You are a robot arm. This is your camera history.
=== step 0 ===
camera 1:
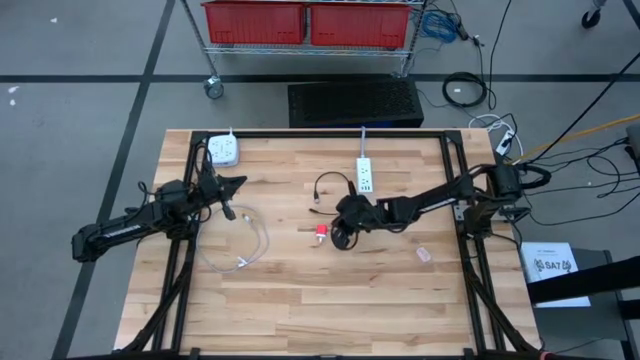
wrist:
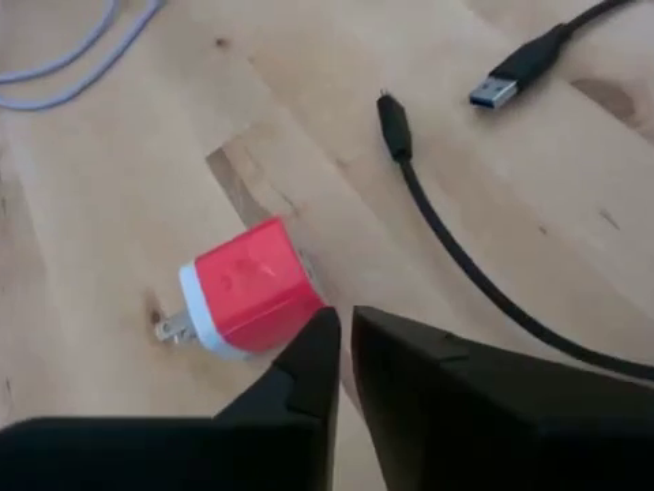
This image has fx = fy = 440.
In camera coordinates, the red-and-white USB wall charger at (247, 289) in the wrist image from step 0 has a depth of 0.13 m.
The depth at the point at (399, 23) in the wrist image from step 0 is 0.20 m.
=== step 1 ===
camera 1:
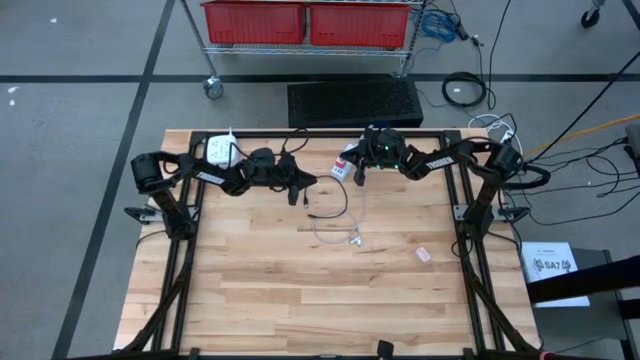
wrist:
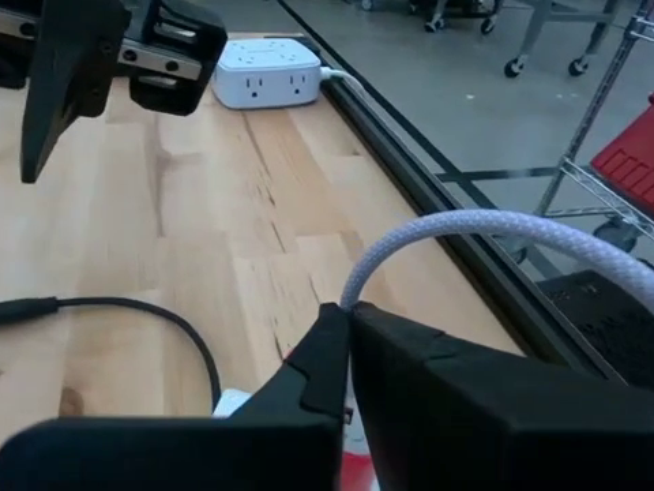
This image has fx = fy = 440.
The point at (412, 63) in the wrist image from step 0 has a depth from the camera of 0.19 m.
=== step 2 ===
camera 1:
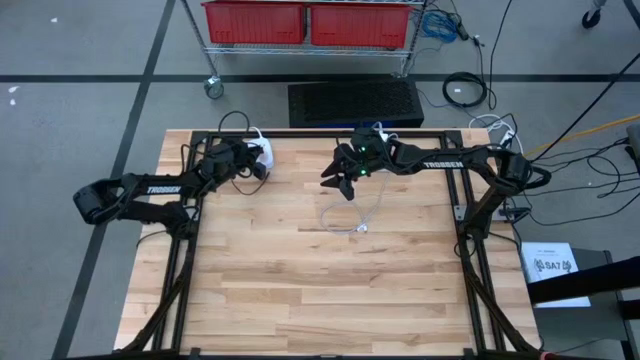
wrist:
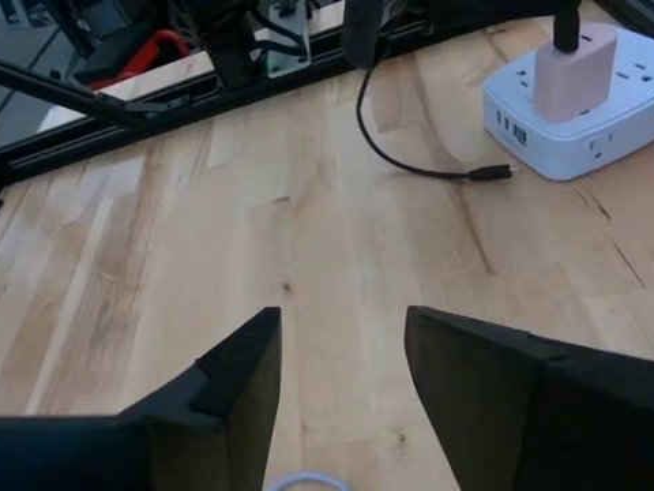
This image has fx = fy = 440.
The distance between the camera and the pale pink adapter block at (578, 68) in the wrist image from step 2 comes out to 0.28 m.
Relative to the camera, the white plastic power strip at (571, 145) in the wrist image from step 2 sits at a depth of 0.29 m.
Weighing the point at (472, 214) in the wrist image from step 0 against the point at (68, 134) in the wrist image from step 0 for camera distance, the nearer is the point at (472, 214) in the wrist image from step 0.
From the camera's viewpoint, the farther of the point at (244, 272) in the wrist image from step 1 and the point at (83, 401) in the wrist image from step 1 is the point at (244, 272) in the wrist image from step 1.
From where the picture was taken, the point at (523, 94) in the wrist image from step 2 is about 0.32 m away.
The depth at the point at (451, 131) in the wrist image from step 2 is 0.39 m.
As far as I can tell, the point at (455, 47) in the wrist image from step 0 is 0.19 m from the camera.
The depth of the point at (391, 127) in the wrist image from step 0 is 0.17 m.
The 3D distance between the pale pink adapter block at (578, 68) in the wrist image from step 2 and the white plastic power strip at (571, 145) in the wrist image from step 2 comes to 0.05 m.
